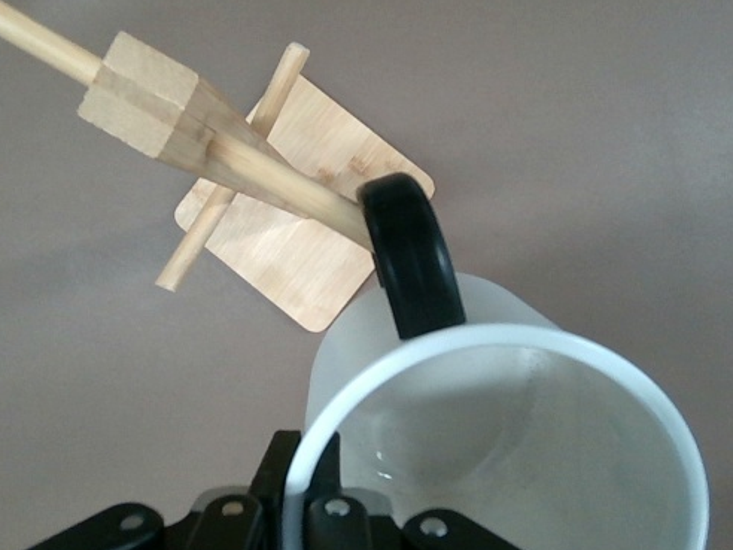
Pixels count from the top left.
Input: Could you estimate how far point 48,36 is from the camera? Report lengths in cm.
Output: Roughly 19.2cm.
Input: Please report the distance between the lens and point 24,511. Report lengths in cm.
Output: 49.9cm from the camera.
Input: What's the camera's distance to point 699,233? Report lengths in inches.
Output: It's roughly 19.1in from the lens.
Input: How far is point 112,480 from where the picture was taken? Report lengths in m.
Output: That's 0.498m.
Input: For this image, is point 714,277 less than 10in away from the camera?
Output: no
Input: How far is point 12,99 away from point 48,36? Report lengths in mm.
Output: About 367mm apart.
